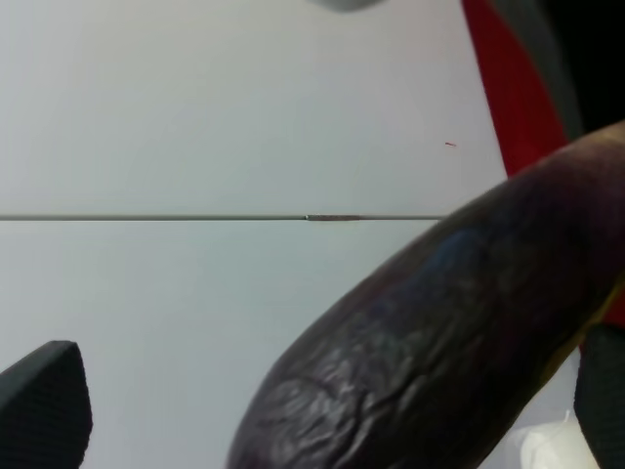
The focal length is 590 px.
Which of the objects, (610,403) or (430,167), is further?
(430,167)

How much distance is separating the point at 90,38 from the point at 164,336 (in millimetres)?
215

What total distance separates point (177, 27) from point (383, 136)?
17.7cm

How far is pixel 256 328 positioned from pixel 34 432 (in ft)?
0.962

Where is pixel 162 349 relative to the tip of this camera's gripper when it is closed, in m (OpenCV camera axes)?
(-0.097, 0.042, 0.246)

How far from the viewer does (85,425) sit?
11.9 cm

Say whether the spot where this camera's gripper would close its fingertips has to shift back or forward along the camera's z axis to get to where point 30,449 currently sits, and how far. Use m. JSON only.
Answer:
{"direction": "back", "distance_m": 0.022}

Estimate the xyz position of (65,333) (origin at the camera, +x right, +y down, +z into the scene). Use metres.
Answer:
(-0.147, 0.057, 0.353)

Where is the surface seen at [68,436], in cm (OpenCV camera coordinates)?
(-4.5, 3.7, 11.1)

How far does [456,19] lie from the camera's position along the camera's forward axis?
55.5 centimetres

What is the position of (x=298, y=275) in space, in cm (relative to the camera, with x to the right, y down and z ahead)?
(-1.2, 2.7, 41.4)

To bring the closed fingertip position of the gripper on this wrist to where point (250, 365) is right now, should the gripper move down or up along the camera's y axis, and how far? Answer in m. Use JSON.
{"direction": "down", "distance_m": 0.055}

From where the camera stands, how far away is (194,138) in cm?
42.0

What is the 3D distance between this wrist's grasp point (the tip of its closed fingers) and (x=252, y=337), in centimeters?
27.5

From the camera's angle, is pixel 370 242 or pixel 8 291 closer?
pixel 8 291

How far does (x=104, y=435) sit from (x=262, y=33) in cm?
31.1

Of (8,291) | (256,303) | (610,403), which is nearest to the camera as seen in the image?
(610,403)

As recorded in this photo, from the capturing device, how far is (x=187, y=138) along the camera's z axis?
0.418 meters

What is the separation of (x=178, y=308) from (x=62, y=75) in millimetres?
176

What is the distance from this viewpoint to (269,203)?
424 millimetres

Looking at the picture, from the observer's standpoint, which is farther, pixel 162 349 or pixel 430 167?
pixel 430 167

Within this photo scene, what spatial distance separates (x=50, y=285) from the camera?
0.359 meters

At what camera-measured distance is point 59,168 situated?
38.2 centimetres

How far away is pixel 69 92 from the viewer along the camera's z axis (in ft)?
1.316

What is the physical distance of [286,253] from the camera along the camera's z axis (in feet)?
1.366

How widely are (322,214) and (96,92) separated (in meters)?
0.177

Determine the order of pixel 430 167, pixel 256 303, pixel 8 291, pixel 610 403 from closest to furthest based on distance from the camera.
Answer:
pixel 610 403, pixel 8 291, pixel 256 303, pixel 430 167
